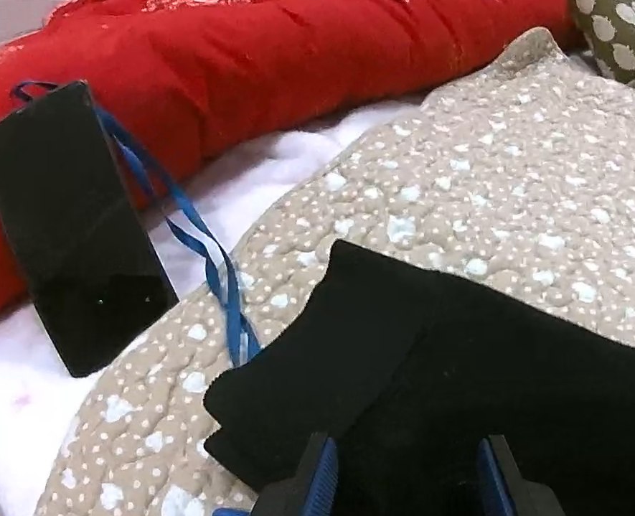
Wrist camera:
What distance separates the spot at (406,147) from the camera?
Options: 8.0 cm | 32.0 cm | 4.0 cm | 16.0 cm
32.0 cm
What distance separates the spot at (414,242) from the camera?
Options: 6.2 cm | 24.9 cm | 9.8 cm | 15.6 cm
24.9 cm
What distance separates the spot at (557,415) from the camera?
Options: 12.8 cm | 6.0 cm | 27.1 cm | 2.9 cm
12.8 cm
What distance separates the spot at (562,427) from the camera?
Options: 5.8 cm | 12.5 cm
12.5 cm
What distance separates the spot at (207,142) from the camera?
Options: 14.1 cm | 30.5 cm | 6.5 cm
30.5 cm
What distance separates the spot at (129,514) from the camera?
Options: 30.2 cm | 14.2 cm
14.2 cm
